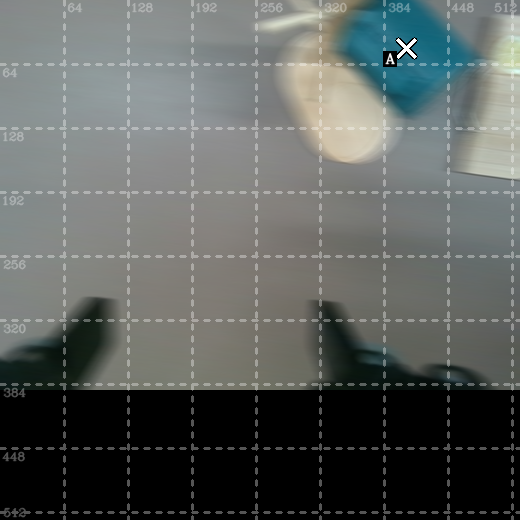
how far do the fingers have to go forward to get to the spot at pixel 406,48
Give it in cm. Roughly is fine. 14cm
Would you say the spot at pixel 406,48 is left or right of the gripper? Right
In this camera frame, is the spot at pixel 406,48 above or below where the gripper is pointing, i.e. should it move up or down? Up
